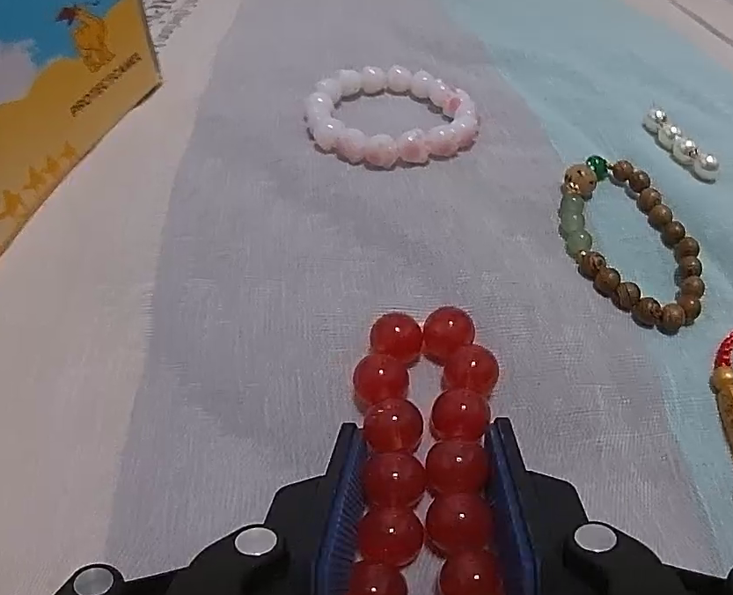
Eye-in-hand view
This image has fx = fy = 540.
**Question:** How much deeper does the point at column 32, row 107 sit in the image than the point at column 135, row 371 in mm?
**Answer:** 38

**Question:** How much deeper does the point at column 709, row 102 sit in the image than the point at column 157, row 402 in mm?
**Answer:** 84

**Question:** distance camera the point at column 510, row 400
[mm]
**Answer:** 131

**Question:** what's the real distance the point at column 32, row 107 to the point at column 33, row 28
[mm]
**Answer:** 33

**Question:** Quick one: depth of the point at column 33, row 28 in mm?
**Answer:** 167

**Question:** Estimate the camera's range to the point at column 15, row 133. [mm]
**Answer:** 176

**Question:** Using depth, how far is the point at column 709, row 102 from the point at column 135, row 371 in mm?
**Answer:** 276

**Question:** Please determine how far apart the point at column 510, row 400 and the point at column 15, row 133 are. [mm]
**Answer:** 205

